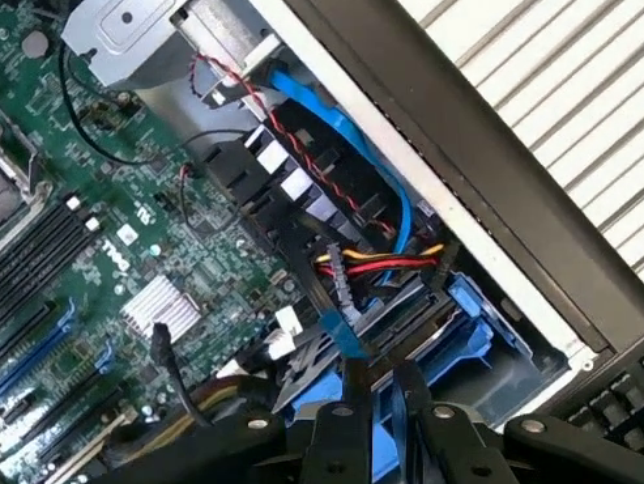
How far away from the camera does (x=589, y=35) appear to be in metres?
0.365

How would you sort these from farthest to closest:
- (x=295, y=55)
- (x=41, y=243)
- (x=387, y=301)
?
(x=41, y=243) > (x=387, y=301) > (x=295, y=55)

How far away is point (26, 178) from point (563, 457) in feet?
1.310

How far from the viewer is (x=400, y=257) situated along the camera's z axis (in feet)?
0.650

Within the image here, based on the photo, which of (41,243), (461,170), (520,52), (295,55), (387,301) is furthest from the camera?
(41,243)

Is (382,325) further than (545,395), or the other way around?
(382,325)

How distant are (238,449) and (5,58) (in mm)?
405

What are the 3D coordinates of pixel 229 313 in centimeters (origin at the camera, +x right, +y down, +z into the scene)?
(-6.9, 5.3, 38.9)

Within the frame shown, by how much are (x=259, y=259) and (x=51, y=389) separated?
19.5 cm

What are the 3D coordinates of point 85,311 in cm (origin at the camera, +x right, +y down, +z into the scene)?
(-18.1, 5.3, 39.9)

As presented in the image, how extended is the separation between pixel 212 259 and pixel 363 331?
0.171 meters

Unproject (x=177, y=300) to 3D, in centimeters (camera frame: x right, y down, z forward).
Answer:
(-10.7, 4.3, 38.5)

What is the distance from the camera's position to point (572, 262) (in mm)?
212

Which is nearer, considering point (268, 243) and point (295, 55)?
point (295, 55)

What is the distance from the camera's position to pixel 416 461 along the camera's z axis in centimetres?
11.2

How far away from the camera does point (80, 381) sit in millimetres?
399

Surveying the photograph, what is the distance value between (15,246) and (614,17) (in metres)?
0.477

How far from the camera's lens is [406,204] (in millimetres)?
263

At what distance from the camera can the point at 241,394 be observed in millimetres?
318

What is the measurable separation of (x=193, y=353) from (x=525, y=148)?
28.6 centimetres

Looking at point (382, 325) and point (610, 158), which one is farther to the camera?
point (610, 158)

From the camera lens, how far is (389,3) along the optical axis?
0.214 metres

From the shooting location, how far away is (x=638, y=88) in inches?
14.36
